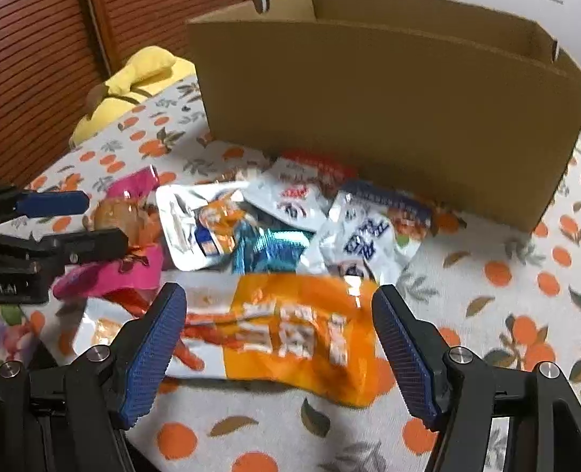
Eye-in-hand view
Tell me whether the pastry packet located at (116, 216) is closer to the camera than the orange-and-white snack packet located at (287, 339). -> No
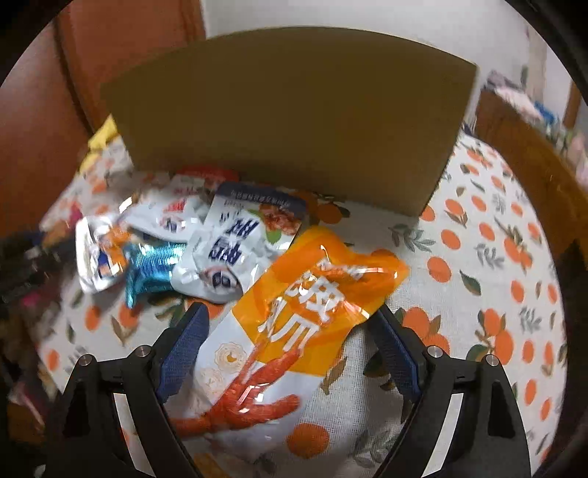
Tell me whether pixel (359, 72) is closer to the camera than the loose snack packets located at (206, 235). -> Yes
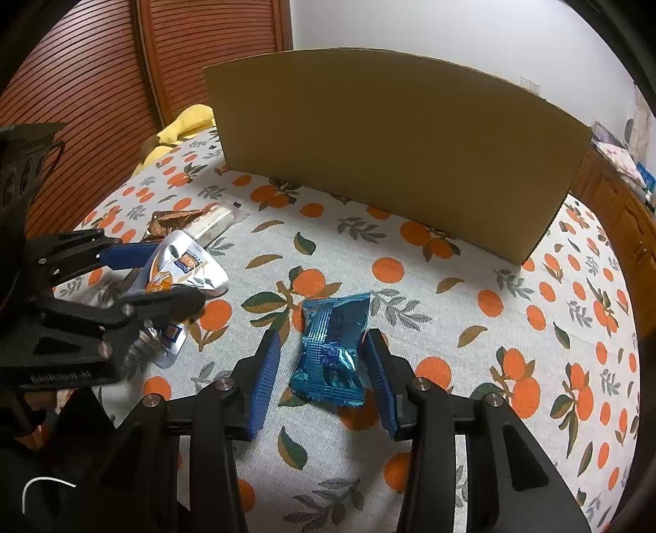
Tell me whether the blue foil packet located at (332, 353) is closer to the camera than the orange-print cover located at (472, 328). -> Yes
